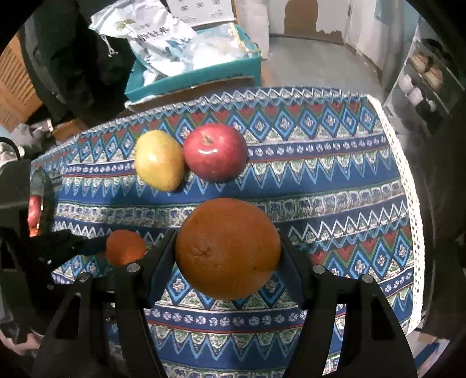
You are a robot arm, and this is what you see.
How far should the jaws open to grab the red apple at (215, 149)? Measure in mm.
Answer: It's about 71 mm across.
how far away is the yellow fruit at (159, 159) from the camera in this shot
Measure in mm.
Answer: I'd estimate 191 mm.
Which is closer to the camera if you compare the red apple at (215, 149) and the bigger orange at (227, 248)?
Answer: The bigger orange, by the look of it.
